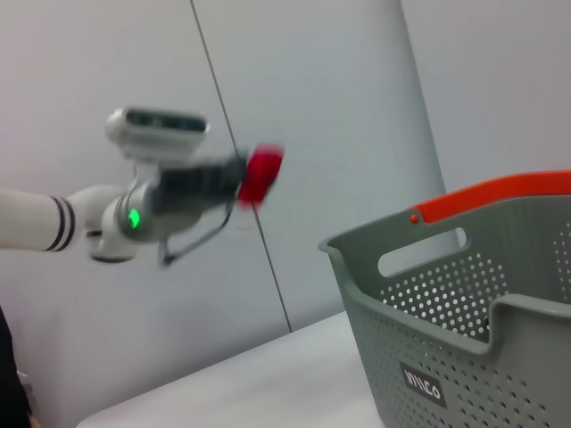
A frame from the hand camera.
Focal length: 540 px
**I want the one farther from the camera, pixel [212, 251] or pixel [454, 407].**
pixel [212, 251]

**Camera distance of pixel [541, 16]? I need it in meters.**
about 0.667 m

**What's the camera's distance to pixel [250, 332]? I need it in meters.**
about 0.906 m

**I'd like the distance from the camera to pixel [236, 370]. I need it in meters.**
about 0.805 m

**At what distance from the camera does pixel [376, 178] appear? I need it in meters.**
about 0.953 m

